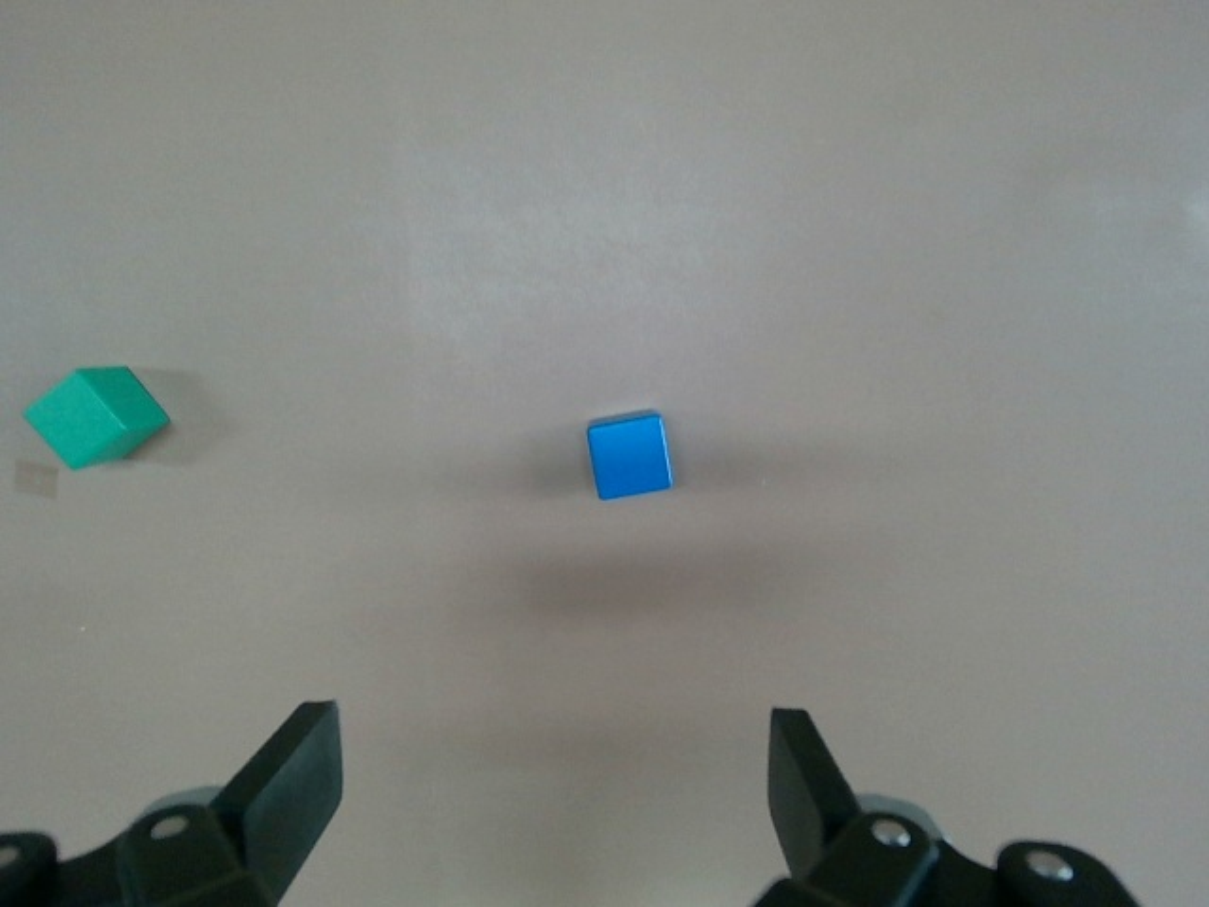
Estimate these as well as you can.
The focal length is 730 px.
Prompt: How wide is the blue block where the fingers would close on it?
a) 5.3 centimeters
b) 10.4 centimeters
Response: a

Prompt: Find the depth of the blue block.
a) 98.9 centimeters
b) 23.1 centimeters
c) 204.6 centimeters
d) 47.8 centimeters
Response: d

